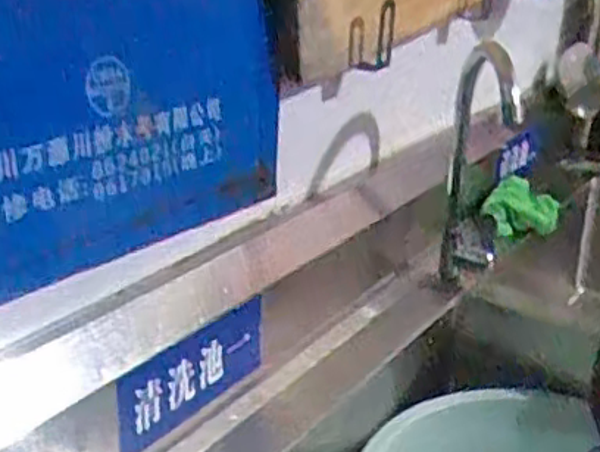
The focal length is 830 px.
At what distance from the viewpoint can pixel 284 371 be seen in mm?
796

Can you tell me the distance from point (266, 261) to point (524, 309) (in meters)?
0.42

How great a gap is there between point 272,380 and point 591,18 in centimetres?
90.2

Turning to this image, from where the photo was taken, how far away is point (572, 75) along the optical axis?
1.35 m

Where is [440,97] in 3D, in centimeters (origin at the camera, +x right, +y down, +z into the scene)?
(18.0, -16.4, 106.3)

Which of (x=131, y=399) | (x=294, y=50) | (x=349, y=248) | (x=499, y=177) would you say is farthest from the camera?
(x=499, y=177)

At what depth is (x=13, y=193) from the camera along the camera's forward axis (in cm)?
55.0

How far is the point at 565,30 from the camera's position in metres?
1.33

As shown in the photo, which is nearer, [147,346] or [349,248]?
[147,346]

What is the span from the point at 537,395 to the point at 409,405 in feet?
0.58

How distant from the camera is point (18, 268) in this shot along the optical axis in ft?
1.96

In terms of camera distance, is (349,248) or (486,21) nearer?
(349,248)

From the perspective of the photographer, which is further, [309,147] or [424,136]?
[424,136]

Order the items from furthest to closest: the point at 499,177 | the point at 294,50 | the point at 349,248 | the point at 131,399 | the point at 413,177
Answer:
1. the point at 499,177
2. the point at 413,177
3. the point at 349,248
4. the point at 294,50
5. the point at 131,399

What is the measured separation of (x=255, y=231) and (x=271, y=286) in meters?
0.06

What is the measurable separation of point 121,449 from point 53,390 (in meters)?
0.08

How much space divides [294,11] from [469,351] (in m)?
0.47

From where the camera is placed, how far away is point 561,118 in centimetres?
135.5

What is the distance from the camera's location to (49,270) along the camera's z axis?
0.62m

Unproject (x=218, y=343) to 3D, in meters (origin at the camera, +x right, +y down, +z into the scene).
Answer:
(-0.070, 0.101, 0.710)

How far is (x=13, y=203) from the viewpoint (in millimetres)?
553

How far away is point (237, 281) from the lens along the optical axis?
724 mm

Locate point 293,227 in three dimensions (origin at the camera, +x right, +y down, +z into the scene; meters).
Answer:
(-0.006, 0.001, 0.809)
